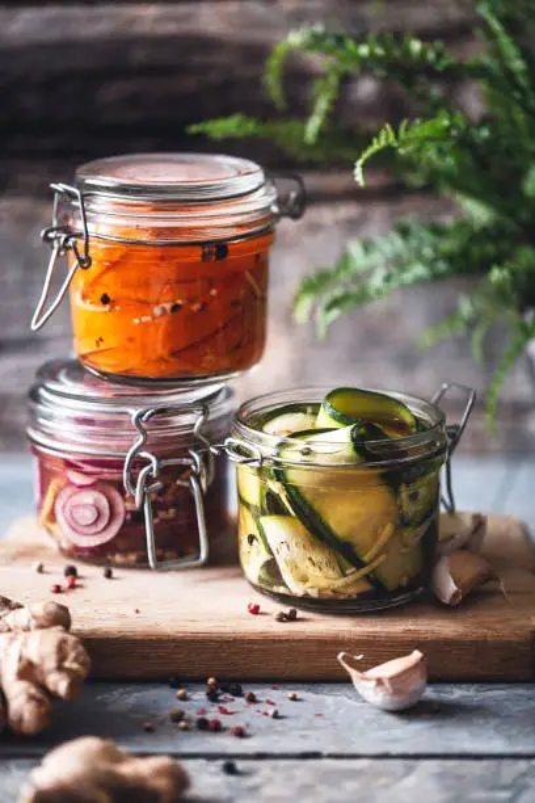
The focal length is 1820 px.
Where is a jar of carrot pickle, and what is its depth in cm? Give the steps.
Pixel: (165, 264)
Edges: (92, 369), (241, 159)
Size in pixels = √((241 - 92)² + (369 - 159)²) = 257 px
Real size ≈ 11.6 cm
Distance = focal length × real size / size in pixels = 1820 × 11.6 / 257 = 82.1 cm
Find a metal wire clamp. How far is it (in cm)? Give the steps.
Pixel: (152, 483)
Edges: (167, 407), (175, 568)
Size in pixels = √((175 - 167)² + (568 - 407)²) = 161 px
Real size ≈ 7.4 cm
Distance = focal length × real size / size in pixels = 1820 × 7.4 / 161 = 83.7 cm
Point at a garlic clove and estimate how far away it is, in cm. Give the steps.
Pixel: (391, 681)
Edges: (352, 679), (426, 681)
Size in pixels = √((426 - 352)² + (681 - 679)²) = 74 px
Real size ≈ 3.1 cm
Distance = focal length × real size / size in pixels = 1820 × 3.1 / 74 = 76.2 cm
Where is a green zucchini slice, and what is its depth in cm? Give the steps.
Pixel: (366, 411)
Edges: (321, 403), (416, 420)
Size in pixels = √((416 - 321)² + (420 - 403)²) = 97 px
Real size ≈ 4.2 cm
Distance = focal length × real size / size in pixels = 1820 × 4.2 / 97 = 78.8 cm
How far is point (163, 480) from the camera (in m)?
0.84
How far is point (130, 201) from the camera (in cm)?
81.2
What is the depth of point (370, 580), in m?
0.79
